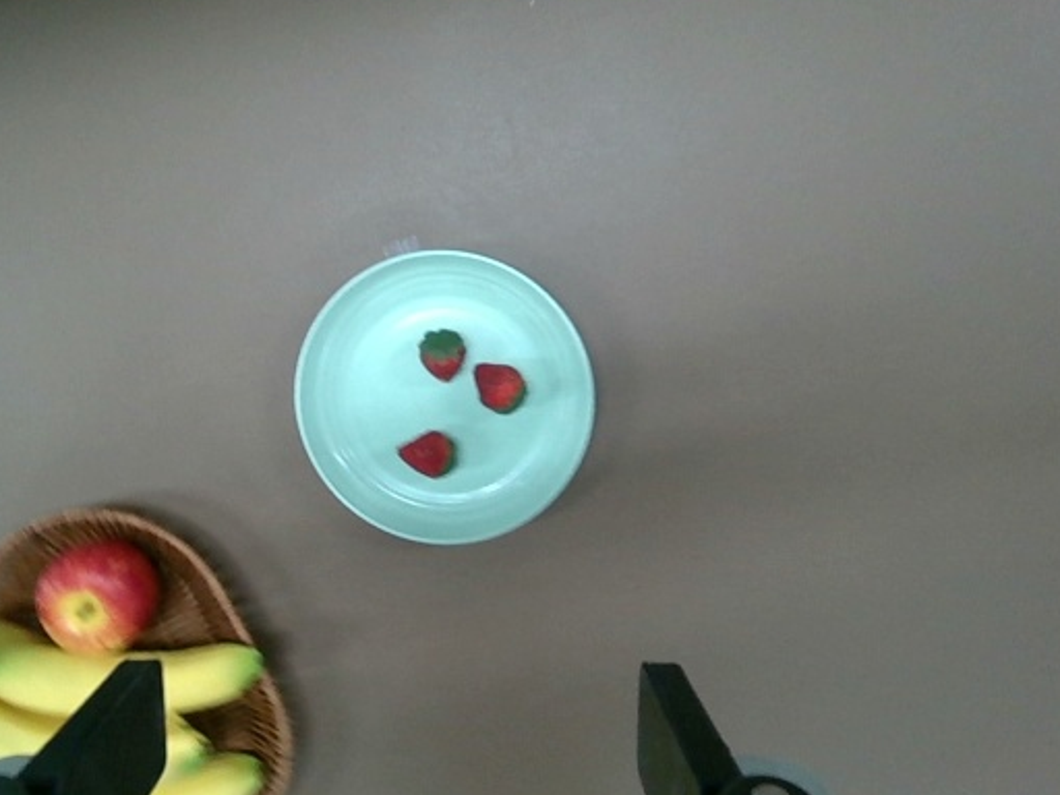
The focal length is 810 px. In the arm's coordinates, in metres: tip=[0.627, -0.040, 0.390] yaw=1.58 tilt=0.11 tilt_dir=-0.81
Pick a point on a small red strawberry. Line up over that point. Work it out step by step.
Small red strawberry: at (502, 388)
Going straight down, the gripper lands at: (487, 376)
Error right in the image ≈ 0.010 m
Error up in the image ≈ -0.007 m
Image right, in the arm's axes = (cos(yaw), sin(yaw)) = (cos(1.58), sin(1.58)) = (-0.009, 1.000)
Image up, in the arm's axes = (-sin(yaw), cos(yaw)) = (-1.000, -0.009)
Move = error right · image right + error up · image up = 0.010 · (-0.009, 1.000) + (-0.007) · (-1.000, -0.009) = (0.007, 0.010) m
Target = tip + move = (0.627, -0.040) + (0.007, 0.010) = (0.634, -0.030) m
Length of the move = √(0.007² + 0.010²) = 0.012 m
Lined up before the move (within 0.02 m)? 0.012 < 0.02, so yes
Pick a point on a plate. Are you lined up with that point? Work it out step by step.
Plate: at (363, 392)
Going straight down, the gripper lands at: (487, 376)
Error right in the image ≈ -0.085 m
Error up in the image ≈ -0.012 m
Image right, in the arm's axes = (cos(yaw), sin(yaw)) = (cos(1.58), sin(1.58)) = (-0.009, 1.000)
Image up, in the arm's axes = (-sin(yaw), cos(yaw)) = (-1.000, -0.009)
Move = error right · image right + error up · image up = -0.085 · (-0.009, 1.000) + (-0.012) · (-1.000, -0.009) = (0.013, -0.085) m
Target = tip + move = (0.627, -0.040) + (0.013, -0.085) = (0.640, -0.125) m
Length of the move = √(0.013² + (-0.085)²) = 0.086 m
Lined up (within 0.02 m)? 0.086 ≥ 0.02, so no
